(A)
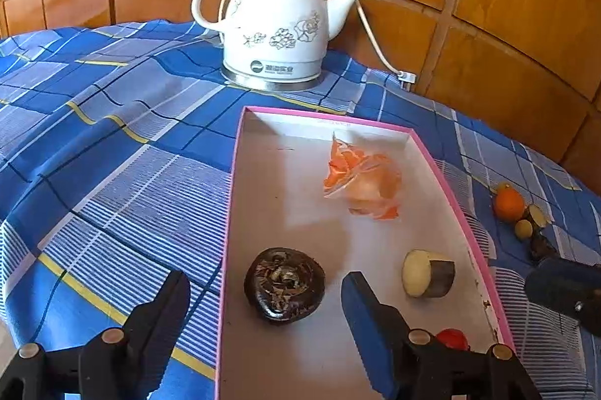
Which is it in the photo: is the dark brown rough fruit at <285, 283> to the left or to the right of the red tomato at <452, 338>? Left
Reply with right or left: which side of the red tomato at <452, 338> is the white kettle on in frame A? Left
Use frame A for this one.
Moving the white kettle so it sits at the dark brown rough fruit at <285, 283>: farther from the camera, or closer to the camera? Closer
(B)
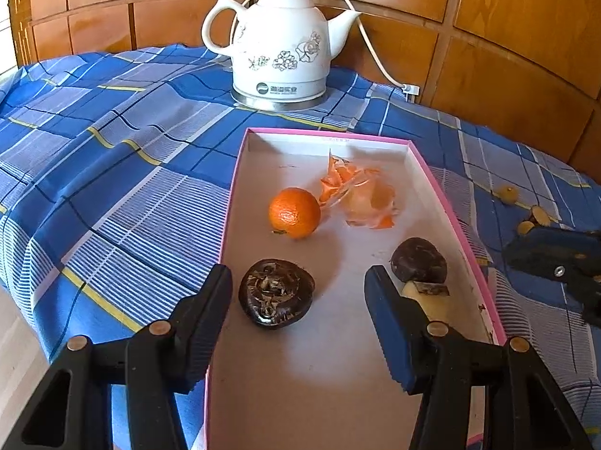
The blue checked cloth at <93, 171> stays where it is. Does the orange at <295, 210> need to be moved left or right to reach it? Left
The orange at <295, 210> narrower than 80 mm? Yes
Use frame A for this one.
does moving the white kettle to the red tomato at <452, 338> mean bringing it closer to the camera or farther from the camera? Closer
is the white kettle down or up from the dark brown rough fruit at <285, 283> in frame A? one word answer Up
